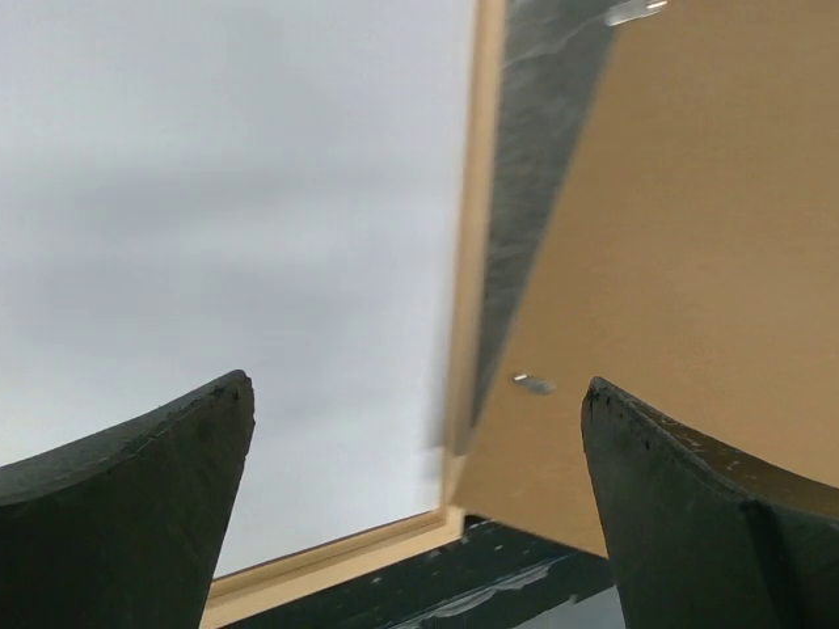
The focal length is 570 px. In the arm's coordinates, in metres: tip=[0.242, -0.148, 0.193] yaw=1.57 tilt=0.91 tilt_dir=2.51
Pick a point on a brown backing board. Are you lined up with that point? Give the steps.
Brown backing board: pixel (763, 281)
Spot straight below the gripper: (211, 293)
Error right in the picture: about 0.220 m
Error up in the picture: about 0.011 m
Picture right, in the arm's axes = (cos(yaw), sin(yaw)) = (cos(1.57), sin(1.57)) = (0.001, 1.000)
Picture up, in the arm's axes = (-sin(yaw), cos(yaw)) = (-1.000, 0.001)
Move = error right * picture right + error up * picture up = 0.220 * (0.001, 1.000) + 0.011 * (-1.000, 0.001) = (-0.011, 0.220) m
New position = tip + move = (0.242, -0.148) + (-0.011, 0.220) = (0.231, 0.072) m
Length of the move = sqrt((-0.011)^2 + 0.220^2) = 0.220 m
Lined up (within 0.02 m)? 0.220 >= 0.02, so no
